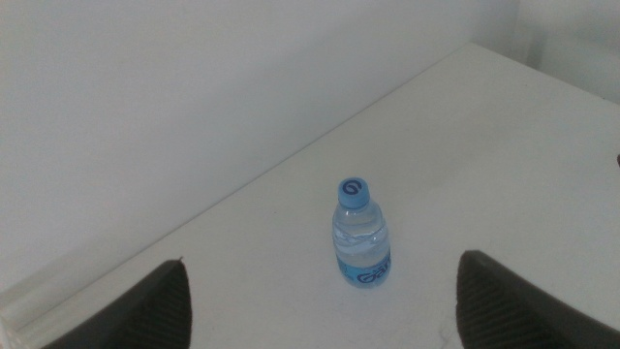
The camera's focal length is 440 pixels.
What's the depth of the bottle in this frame? Tell me briefly. Approximately 0.459 meters.
Which way, and how far, should the hand shift sideways to be centered on the bottle? Tell me briefly. 0.048 meters right, approximately.
